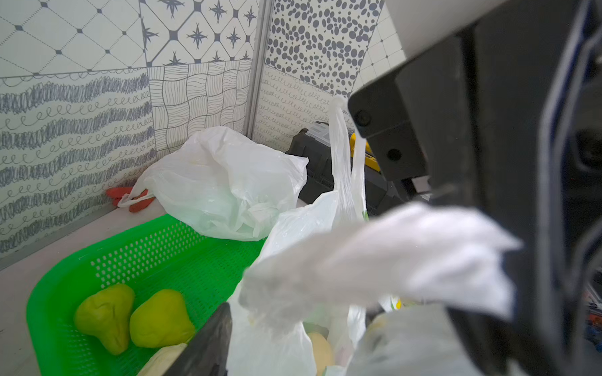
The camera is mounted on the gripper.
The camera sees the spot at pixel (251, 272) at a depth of 89 millimeters.
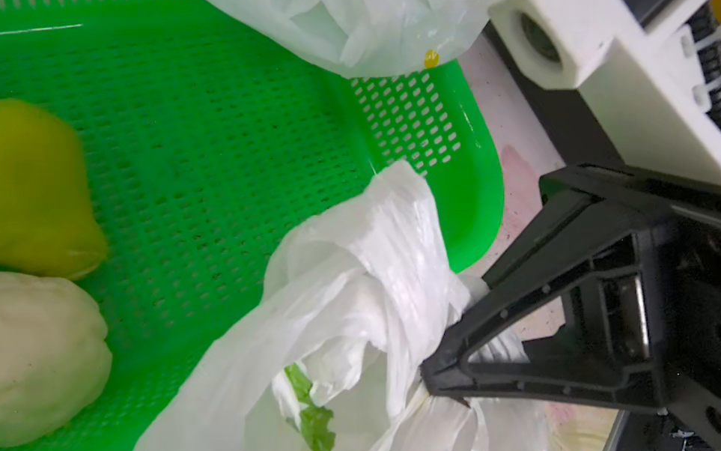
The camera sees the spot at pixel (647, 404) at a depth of 155 millimeters.
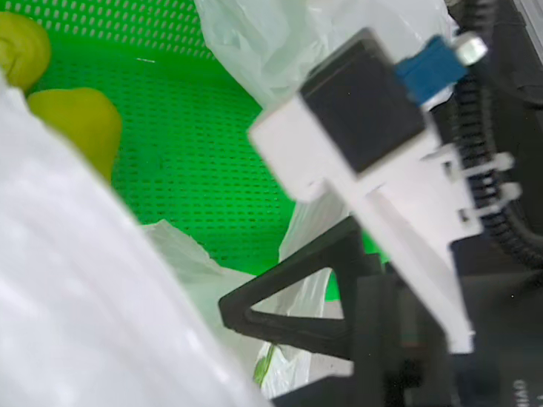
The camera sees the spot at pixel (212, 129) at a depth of 484 millimeters.
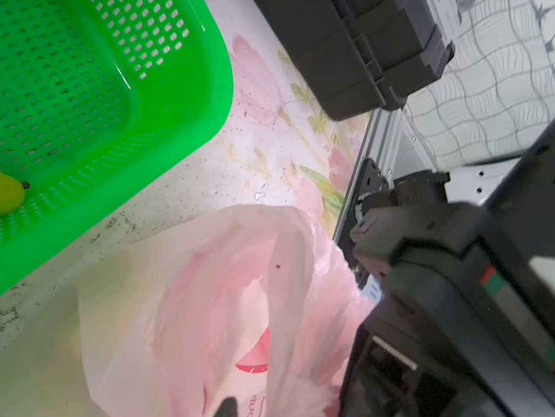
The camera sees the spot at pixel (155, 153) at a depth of 240 millimeters.
